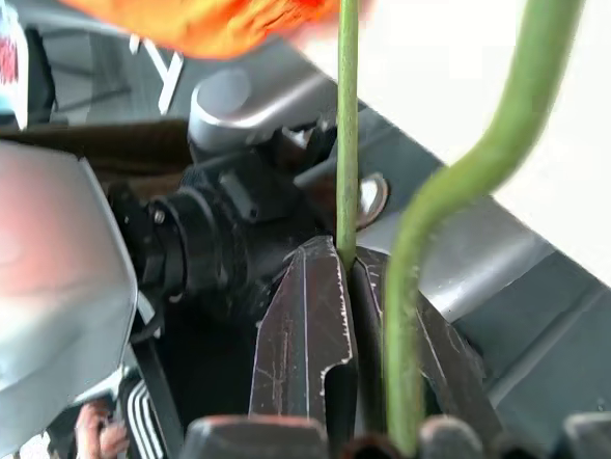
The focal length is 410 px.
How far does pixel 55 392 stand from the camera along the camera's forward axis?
201mm

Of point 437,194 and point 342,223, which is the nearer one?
point 437,194

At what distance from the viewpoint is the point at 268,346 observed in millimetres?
66

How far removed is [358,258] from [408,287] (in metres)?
0.023

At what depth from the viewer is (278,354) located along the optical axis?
0.063 metres

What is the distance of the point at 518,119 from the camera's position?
0.051m

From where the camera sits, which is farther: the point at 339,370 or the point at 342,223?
the point at 342,223

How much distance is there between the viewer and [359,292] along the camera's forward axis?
2.93 inches

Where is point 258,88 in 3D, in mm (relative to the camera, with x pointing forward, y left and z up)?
(380, 43, 131)

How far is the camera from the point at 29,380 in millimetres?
186

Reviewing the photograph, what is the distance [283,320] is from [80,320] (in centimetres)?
16.9

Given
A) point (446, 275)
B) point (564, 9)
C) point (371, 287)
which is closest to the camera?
point (564, 9)

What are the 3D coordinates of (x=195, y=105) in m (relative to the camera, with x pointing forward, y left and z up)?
(0.379, 0.102, 0.115)

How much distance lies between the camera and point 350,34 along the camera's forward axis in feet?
0.269

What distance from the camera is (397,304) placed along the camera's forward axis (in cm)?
6.1

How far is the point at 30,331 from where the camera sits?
17.9 centimetres

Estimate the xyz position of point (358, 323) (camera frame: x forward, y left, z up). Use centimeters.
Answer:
(7.0, -0.9, -1.6)

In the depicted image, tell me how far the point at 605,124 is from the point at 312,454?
0.165 metres

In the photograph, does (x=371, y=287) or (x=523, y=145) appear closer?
(x=523, y=145)

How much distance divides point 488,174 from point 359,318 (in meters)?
0.032

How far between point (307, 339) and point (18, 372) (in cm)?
17.9

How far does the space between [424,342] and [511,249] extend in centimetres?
25.8

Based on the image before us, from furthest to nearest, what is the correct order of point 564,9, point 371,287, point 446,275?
point 446,275 > point 371,287 > point 564,9
